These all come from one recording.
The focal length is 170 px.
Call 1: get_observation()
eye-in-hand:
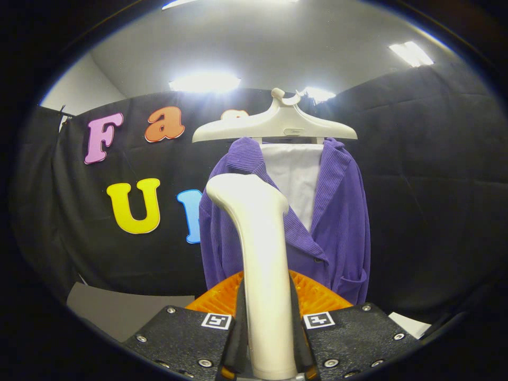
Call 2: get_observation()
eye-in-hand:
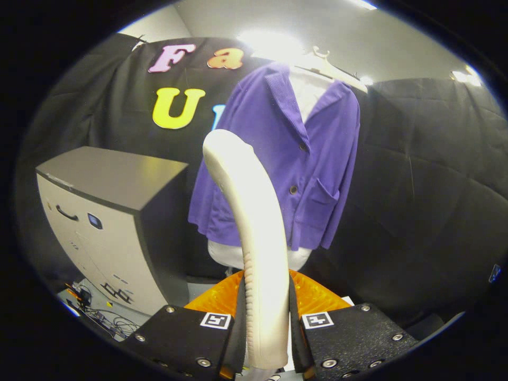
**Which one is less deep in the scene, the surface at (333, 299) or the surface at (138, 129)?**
The surface at (333, 299).

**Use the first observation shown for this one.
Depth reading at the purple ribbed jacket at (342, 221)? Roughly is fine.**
12 inches.

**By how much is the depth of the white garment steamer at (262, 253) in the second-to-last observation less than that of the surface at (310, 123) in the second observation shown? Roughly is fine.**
11 inches.

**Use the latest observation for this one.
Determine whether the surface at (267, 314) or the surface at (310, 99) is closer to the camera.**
The surface at (267, 314).

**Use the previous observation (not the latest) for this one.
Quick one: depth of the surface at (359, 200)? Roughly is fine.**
12 inches.

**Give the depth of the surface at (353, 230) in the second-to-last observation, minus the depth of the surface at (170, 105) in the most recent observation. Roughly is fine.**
-13 inches.

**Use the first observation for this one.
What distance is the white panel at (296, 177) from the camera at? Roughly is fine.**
12 inches.

